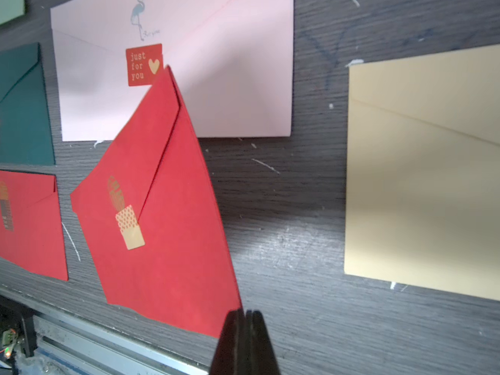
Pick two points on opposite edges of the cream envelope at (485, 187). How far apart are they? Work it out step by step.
Physical span ≈ 11.0 cm
Edge pixels: (485, 47), (485, 298)
Span in the image = 298 − 47 = 251 px
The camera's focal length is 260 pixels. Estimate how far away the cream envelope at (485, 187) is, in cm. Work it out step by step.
Depth = focal length × physical span ÷ span in the image = 260 × 11.0 ÷ 251 = 11.4 cm
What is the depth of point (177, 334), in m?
0.225
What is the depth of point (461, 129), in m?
0.120
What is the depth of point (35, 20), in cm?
23.9
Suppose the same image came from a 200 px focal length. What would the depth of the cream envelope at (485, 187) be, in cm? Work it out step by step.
Depth = focal length × physical span ÷ span in the image = 200 × 11.0 ÷ 251 = 8.8 cm
